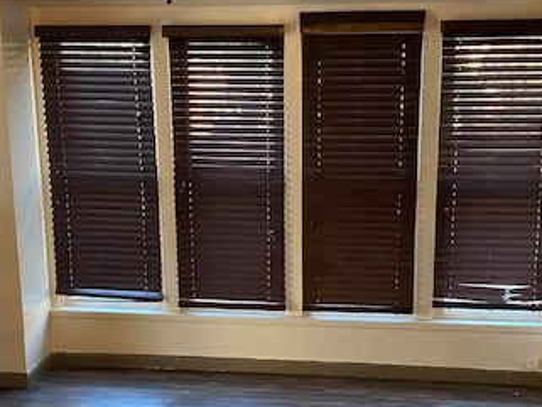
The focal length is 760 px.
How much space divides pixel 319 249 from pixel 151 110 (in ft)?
4.29

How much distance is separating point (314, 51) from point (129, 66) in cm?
111

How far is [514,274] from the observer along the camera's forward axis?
436 centimetres

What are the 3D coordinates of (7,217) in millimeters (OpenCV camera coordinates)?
(-1516, 82, 4420)

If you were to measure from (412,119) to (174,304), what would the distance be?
1.85 meters

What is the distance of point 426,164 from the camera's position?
173 inches

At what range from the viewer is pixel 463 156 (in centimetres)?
434

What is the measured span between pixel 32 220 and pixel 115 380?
1099 mm

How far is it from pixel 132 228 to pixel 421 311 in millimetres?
1841

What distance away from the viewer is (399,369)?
4.55 m

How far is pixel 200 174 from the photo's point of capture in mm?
4640

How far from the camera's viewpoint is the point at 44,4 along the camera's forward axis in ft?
14.7

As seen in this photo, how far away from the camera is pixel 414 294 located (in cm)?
451

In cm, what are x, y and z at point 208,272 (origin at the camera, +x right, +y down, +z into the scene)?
(-39, 43, 472)

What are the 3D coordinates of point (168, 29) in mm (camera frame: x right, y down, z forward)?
(-594, -999, 4507)

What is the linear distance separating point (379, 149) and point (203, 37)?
47.3 inches

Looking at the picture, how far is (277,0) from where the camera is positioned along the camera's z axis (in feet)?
14.3

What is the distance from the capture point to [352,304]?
4599mm
